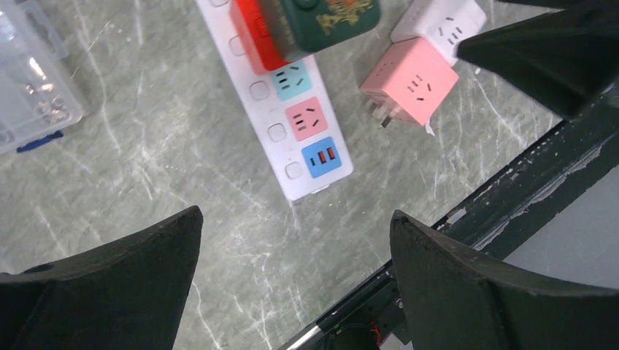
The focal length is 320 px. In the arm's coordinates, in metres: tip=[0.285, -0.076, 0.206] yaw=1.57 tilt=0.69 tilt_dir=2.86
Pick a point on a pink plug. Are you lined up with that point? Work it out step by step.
Pink plug: pixel (411, 80)
Going straight down, the gripper lands at: (261, 151)
Gap right in the image ≈ 0.133 m
Gap up in the image ≈ 0.073 m
Image right, in the arm's axes = (cos(yaw), sin(yaw)) = (cos(1.57), sin(1.57)) = (0.001, 1.000)
Image up, in the arm's axes = (-sin(yaw), cos(yaw)) = (-1.000, 0.001)
Move = gap right × image right + gap up × image up = 0.133 × (0.001, 1.000) + 0.073 × (-1.000, 0.001) = (-0.073, 0.133) m
Target = tip + move = (0.285, -0.076) + (-0.073, 0.133) = (0.212, 0.057) m
Distance to move = √((-0.073)² + 0.133²) = 0.152 m
Lined up (within 0.02 m)? 0.152 ≥ 0.02, so no
